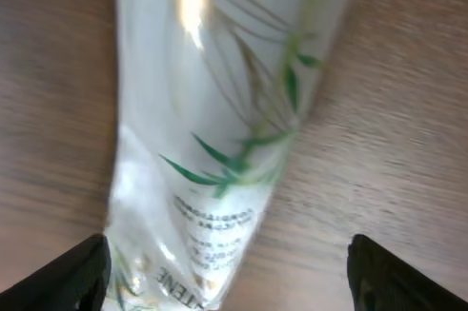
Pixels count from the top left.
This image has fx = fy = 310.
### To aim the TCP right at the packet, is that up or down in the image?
up

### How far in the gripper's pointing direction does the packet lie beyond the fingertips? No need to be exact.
1 in

